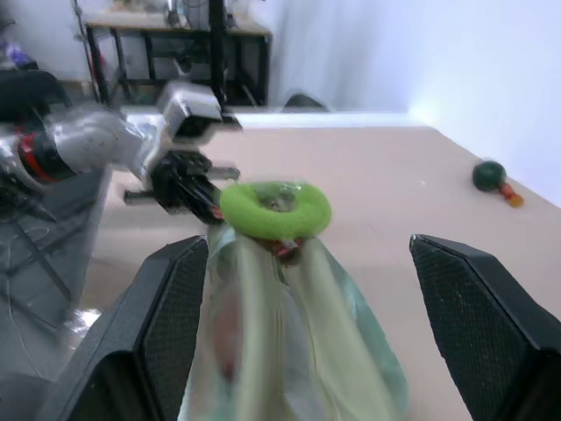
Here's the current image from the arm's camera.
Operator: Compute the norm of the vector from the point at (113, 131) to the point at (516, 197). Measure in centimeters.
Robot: 64.3
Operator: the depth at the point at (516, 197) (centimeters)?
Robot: 60.3
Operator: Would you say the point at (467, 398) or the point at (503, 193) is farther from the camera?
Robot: point at (503, 193)
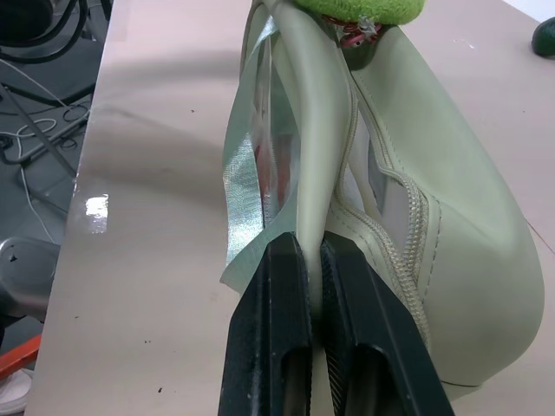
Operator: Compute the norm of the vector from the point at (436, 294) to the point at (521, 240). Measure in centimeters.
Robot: 3.2
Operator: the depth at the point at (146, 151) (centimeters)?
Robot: 33.8
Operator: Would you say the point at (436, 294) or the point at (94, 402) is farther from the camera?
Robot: point at (94, 402)
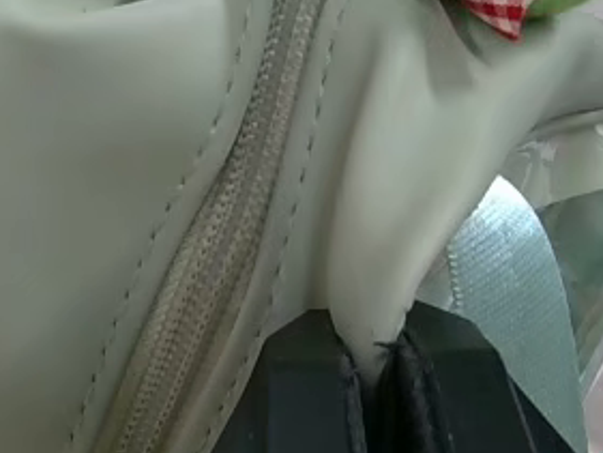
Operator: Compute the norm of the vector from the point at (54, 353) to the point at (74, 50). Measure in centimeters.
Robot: 3.5
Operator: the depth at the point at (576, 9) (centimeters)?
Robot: 11.4
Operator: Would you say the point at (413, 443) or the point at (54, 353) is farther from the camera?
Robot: point at (54, 353)
